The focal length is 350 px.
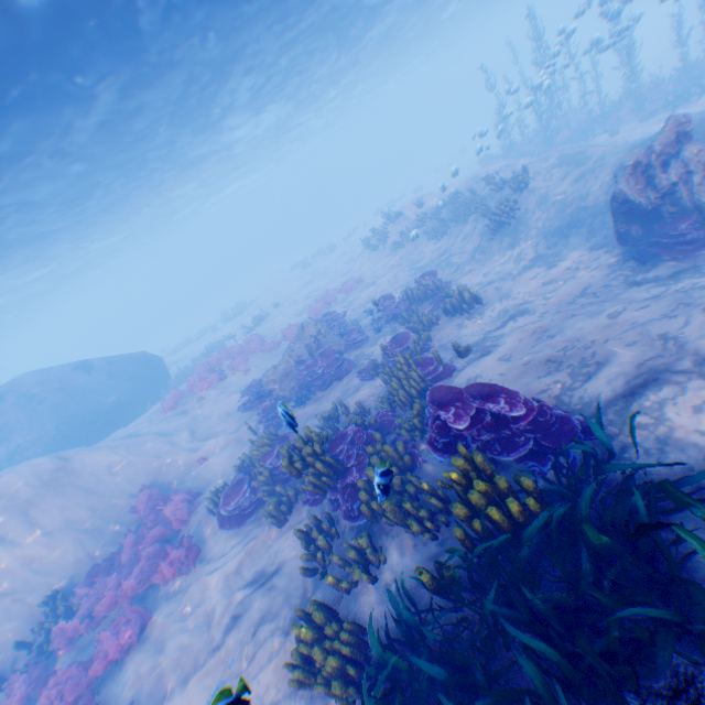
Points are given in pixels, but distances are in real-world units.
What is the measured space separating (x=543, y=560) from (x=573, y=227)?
12364 mm

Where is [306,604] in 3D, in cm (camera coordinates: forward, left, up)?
(652, 85, -466)

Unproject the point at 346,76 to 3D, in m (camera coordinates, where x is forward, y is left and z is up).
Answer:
(32.09, 0.55, 25.12)

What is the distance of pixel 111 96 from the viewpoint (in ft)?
44.4

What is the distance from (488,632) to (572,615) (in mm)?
1075

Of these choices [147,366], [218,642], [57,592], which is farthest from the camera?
[147,366]

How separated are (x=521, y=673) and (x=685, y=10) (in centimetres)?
7692

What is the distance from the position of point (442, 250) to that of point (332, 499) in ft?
49.2

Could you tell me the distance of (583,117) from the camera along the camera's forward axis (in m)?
23.2

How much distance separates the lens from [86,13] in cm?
948

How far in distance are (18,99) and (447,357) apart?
15258 millimetres

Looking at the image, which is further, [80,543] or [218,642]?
[80,543]

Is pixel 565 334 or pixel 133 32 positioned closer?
pixel 565 334

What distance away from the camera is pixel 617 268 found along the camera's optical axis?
32.5 ft

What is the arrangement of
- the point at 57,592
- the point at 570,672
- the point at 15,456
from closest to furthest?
the point at 570,672
the point at 57,592
the point at 15,456

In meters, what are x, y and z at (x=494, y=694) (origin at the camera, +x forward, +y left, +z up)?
(3.14, -1.26, -3.05)

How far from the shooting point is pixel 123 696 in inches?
285

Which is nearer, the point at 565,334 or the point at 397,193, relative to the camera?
the point at 565,334

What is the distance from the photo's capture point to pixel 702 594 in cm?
295

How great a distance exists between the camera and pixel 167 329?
6938cm

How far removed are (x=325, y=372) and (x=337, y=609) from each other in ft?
26.9

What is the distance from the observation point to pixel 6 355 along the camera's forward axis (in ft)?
246

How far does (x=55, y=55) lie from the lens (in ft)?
33.3
